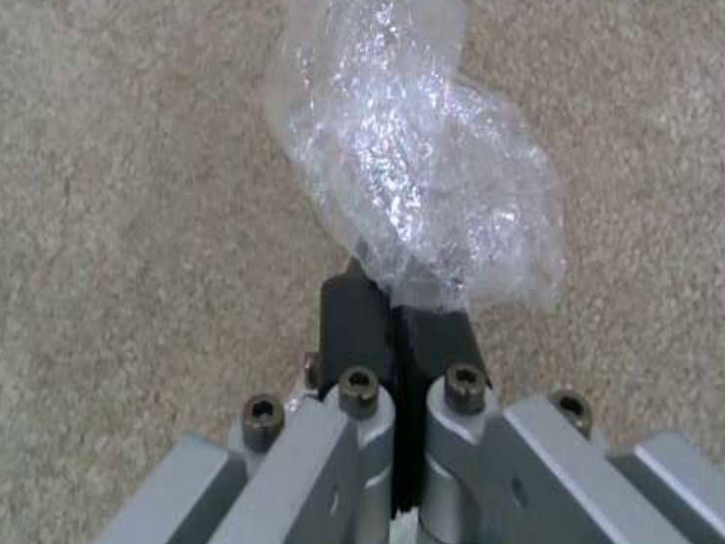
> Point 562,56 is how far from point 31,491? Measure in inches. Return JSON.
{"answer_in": 10.4}
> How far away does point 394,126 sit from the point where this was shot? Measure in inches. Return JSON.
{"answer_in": 4.8}
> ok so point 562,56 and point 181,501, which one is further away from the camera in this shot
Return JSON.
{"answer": "point 562,56"}
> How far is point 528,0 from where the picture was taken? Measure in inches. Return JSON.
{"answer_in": 8.6}
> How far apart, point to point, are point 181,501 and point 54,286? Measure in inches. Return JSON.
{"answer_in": 6.8}
